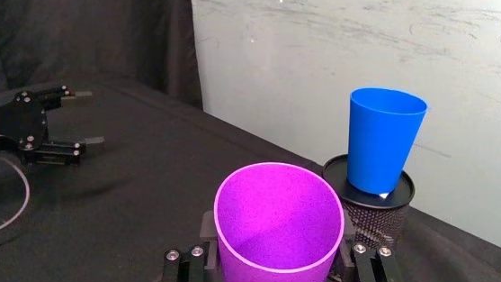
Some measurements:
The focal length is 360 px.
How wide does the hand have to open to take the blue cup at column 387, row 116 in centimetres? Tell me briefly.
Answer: About 5.0 cm, judging by the image.
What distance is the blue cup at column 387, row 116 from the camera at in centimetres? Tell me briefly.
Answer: Around 27.8 cm.
